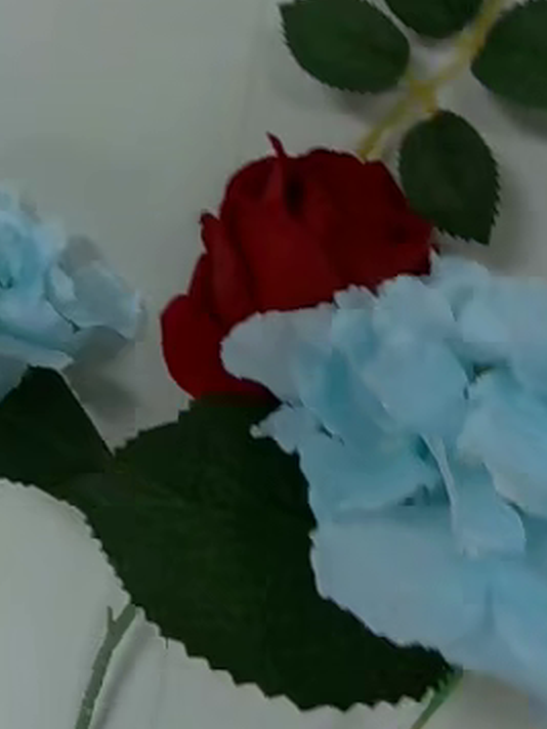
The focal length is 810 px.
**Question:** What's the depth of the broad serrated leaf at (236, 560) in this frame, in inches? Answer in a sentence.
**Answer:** The broad serrated leaf at (236, 560) lies at roughly 7.5 inches from the camera.

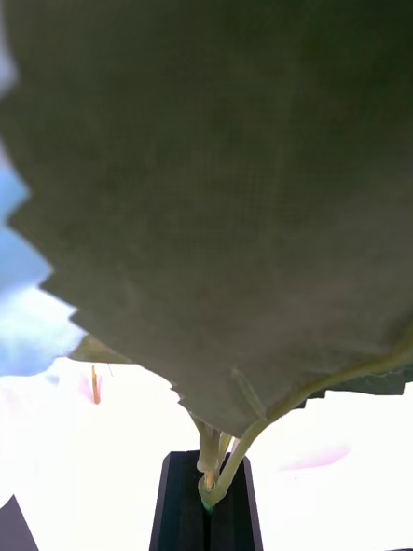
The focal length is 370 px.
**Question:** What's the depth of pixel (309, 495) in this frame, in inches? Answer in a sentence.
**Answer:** Pixel (309, 495) lies at roughly 15.0 inches from the camera.

